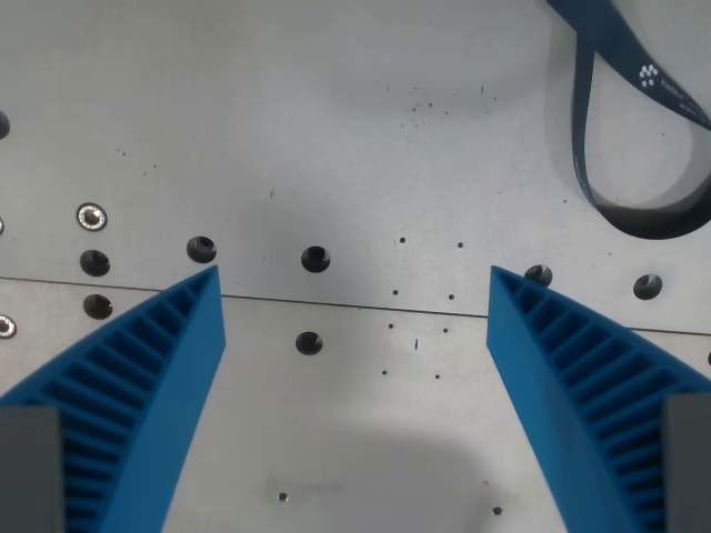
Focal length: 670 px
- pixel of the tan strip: Not in this picture
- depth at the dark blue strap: 38.7 centimeters
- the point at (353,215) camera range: 40.9 centimeters
